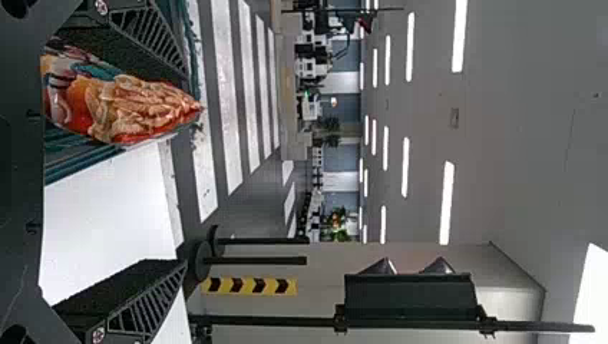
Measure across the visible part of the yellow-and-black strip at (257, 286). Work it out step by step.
True span ≈ 78.7 cm
Edges: (201, 285), (296, 287)
Span in the image = √((296 - 201)² + (287 - 285)²) = 95 px
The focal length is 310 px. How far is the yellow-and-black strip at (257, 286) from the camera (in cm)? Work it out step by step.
Distance = focal length × true span / span in the image = 310 × 78.7 / 95 = 256.8 cm
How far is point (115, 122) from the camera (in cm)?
26.4
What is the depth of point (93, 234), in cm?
45.9
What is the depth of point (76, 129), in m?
0.27
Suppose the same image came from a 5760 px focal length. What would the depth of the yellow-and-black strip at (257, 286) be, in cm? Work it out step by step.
Distance = focal length × true span / span in the image = 5760 × 78.7 / 95 = 4771.7 cm
